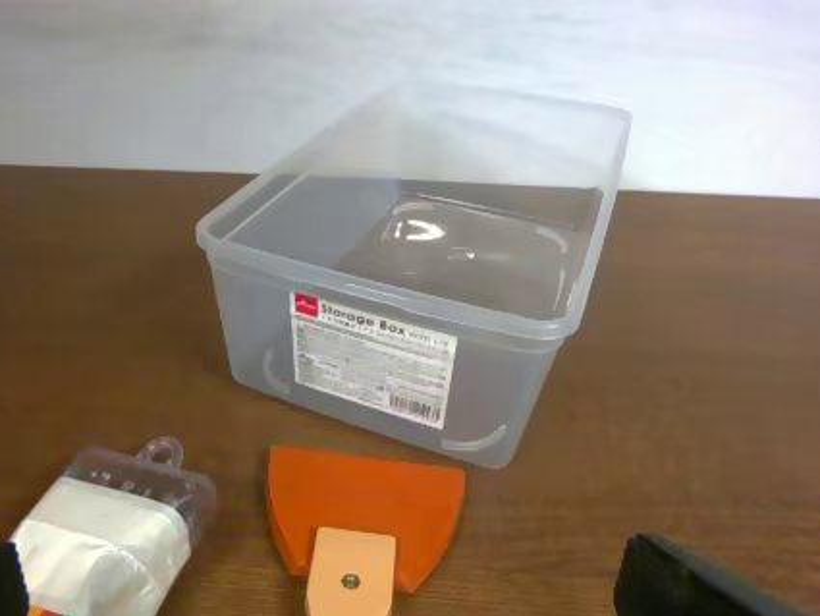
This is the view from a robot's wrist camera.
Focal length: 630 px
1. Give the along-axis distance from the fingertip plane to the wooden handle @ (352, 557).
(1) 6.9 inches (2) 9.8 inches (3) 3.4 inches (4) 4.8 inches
(4)
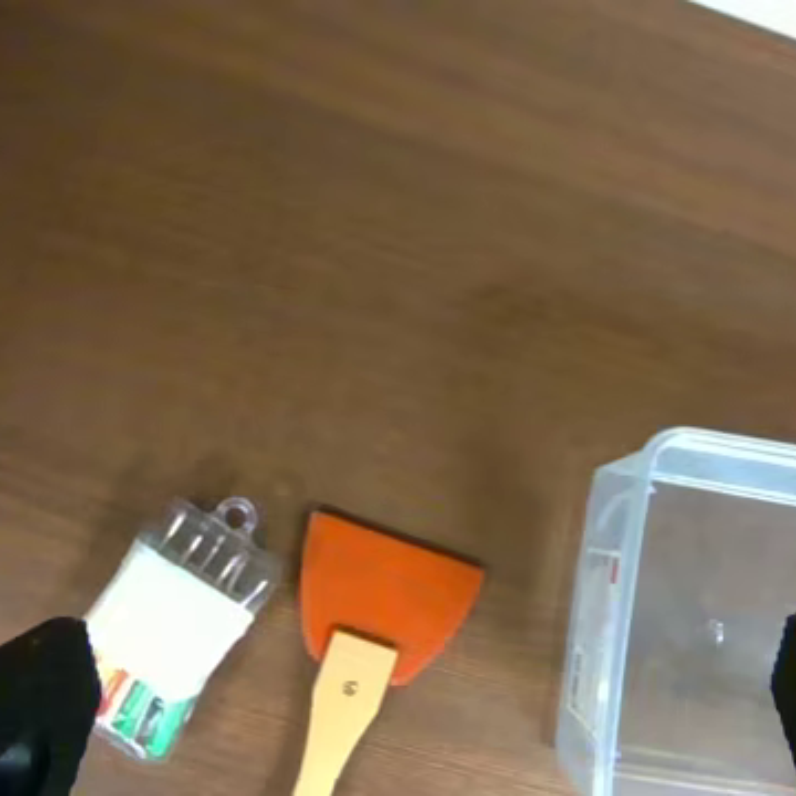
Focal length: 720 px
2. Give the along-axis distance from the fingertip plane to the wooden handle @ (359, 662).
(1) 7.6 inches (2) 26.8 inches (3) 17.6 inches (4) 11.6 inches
(1)
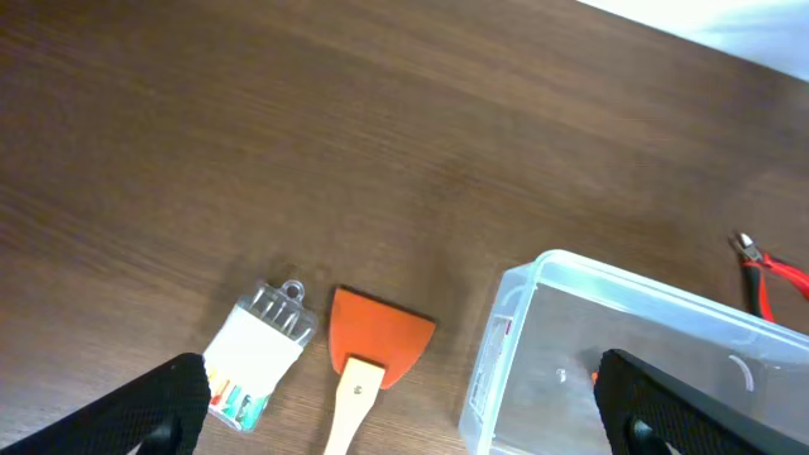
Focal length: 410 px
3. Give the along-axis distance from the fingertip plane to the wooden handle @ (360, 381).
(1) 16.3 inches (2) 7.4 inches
(2)
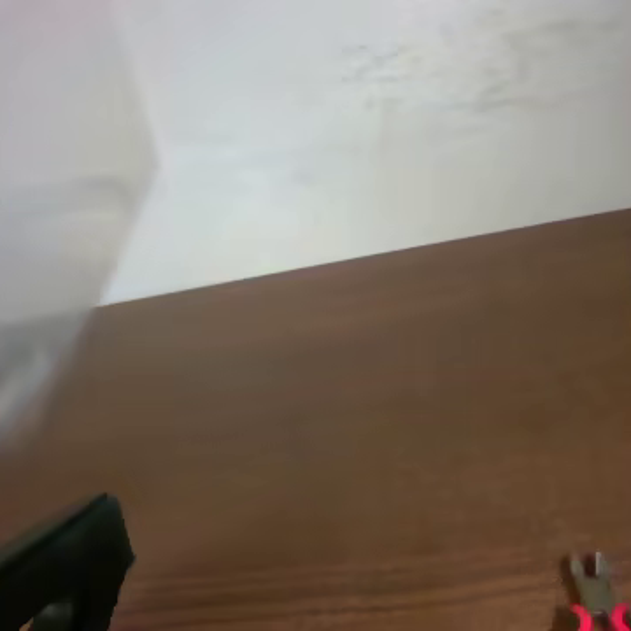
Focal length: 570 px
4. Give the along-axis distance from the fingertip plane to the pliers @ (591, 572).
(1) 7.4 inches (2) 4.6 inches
(2)
